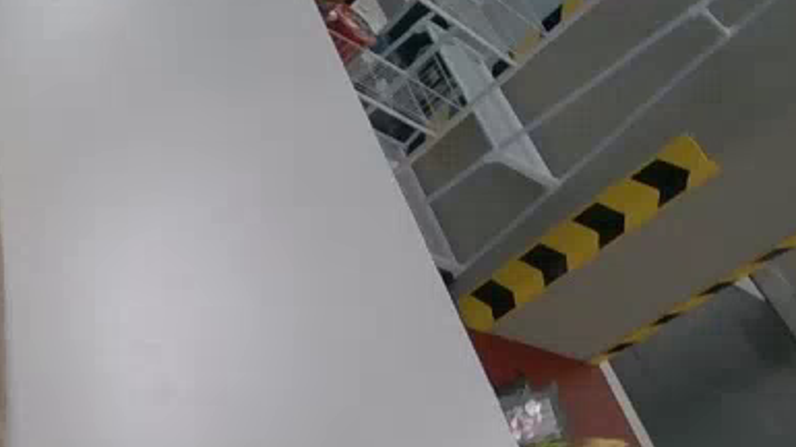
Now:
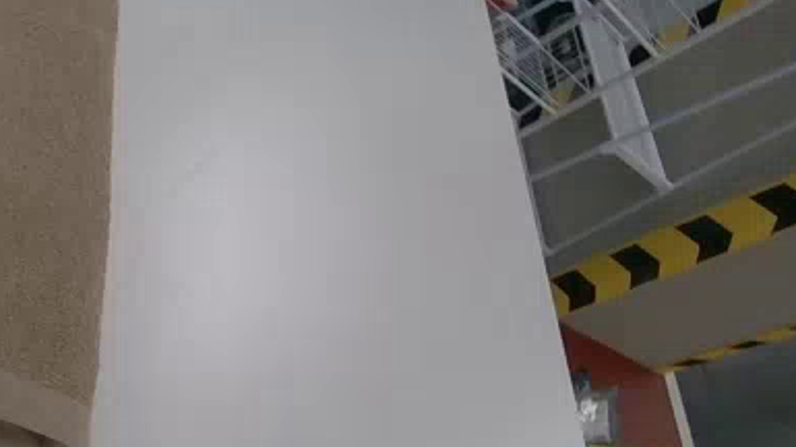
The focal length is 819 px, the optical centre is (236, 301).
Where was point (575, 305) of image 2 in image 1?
[498, 313]
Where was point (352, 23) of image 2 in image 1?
[188, 51]
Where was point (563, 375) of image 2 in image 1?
[467, 350]
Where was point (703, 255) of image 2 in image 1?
[603, 241]
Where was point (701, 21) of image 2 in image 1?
[547, 27]
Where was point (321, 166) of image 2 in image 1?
[175, 184]
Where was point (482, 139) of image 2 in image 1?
[342, 142]
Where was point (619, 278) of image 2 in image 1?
[532, 279]
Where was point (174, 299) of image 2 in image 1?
[29, 326]
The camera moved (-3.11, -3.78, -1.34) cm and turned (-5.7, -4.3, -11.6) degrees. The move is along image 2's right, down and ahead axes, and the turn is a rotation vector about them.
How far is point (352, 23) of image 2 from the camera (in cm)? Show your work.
Match in image 1: (188, 51)
Lens distortion: small
Without the rotation = (188, 51) rotated by (5.7, 4.3, 11.6) degrees = (310, -39)
Shift in y = -39 − 23 = -62 px
Pixels from centre = -39 − 301 = -340 px
Depth = (focal length × move down − pixels from centre × move ahead) / shift = (819 × (-3.78) − (-340) × (-1.34)) / (-62) = (-3095.82 − 455.6) / (-62) = -3551.42 / (-62) = 57.3 cm
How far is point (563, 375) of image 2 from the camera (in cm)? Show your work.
Match in image 1: (467, 350)
Lens distortion: small
Without the rotation = (467, 350) rotated by (5.7, 4.3, 11.6) degrees = (527, 322)
Shift in y = 322 − 375 = -53 px
Pixels from centre = 322 − 301 = 21 px
Depth = (focal length × move down − pixels from centre × move ahead) / shift = (819 × (-3.78) − 21 × (-1.34)) / (-53) = (-3095.82 − (-28.14)) / (-53) = -3067.68 / (-53) = 57.9 cm
